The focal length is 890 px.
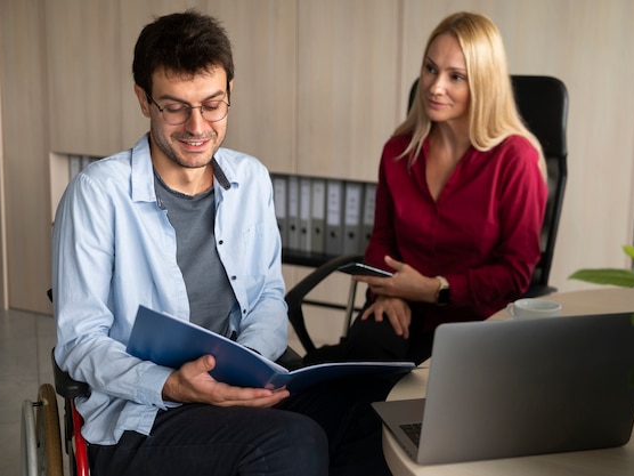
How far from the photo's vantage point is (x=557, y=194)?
2.45 m

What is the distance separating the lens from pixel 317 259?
3619 millimetres

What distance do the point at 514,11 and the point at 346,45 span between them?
663 millimetres

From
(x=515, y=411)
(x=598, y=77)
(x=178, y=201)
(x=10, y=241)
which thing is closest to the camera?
(x=515, y=411)

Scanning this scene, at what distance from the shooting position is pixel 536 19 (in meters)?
3.03

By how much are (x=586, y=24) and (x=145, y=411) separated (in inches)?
81.7

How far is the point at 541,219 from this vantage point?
2301 millimetres

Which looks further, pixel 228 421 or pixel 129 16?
pixel 129 16

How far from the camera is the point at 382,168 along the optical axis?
245cm

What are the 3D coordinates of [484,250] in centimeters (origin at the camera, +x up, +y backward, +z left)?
(-3, -228, -43)

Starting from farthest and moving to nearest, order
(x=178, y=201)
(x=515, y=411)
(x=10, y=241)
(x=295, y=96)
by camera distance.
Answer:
(x=10, y=241), (x=295, y=96), (x=178, y=201), (x=515, y=411)

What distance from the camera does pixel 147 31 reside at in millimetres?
1785

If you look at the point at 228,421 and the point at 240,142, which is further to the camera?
the point at 240,142

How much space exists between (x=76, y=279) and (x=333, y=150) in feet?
6.41

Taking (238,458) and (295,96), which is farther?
(295,96)

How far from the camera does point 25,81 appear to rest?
4040 mm

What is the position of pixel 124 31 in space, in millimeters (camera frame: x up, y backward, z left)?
(874, -3780, 814)

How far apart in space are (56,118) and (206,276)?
2438 mm

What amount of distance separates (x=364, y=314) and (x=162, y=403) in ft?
2.49

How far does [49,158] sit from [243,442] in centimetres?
285

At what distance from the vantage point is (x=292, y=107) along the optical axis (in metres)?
3.56

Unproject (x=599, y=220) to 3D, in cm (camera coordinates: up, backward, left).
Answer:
(6, -307, -97)

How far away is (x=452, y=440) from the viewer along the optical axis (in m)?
1.14
